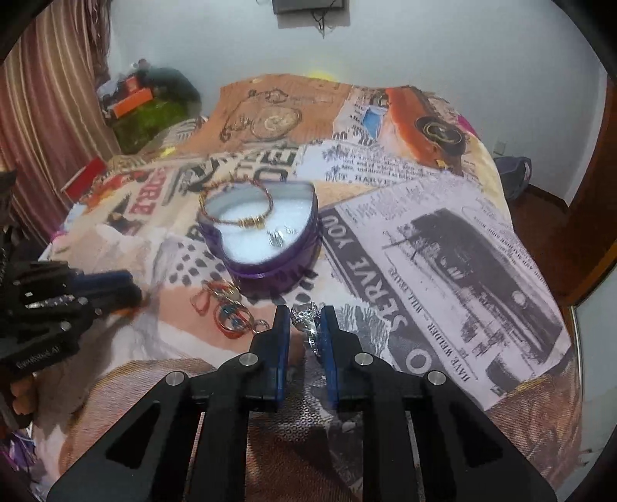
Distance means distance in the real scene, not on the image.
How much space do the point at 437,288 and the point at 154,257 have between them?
234 millimetres

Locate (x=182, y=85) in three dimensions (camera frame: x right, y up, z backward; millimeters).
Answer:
(-812, 1173, -1186)

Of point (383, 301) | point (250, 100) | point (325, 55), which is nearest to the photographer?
point (383, 301)

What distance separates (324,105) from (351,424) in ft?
2.079

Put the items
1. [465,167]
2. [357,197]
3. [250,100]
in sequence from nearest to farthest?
1. [357,197]
2. [465,167]
3. [250,100]

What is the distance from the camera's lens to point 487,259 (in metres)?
0.155

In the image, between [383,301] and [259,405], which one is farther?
[383,301]

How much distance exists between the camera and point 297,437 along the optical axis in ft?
0.265

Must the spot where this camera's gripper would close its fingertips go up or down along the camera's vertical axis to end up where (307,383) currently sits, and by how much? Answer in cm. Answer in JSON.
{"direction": "down", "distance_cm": 2.9}

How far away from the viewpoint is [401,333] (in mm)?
131

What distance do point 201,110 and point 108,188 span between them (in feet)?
5.066

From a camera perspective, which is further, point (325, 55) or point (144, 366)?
point (325, 55)

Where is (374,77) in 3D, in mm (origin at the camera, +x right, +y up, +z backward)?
(421, 1017, -1031)

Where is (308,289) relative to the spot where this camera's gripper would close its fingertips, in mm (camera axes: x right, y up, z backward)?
(5, 13, -34)

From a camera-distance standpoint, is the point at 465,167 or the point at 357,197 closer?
the point at 357,197

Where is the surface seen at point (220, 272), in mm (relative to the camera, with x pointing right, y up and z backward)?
(-63, -13, -182)

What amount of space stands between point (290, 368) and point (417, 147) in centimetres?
54.7

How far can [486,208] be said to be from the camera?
0.670 feet

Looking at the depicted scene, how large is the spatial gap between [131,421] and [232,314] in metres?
0.110

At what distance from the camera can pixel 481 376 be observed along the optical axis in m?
0.093

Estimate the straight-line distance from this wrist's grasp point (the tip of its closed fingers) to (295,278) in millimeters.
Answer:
43

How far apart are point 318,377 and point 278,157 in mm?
251

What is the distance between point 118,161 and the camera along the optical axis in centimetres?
79.3

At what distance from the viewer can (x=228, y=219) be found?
7.35 inches

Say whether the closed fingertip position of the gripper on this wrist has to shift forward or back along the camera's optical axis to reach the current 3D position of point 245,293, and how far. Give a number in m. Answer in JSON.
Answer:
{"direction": "forward", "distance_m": 0.033}

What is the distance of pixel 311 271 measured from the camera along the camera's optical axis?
0.571 ft

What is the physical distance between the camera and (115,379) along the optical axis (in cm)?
9.8
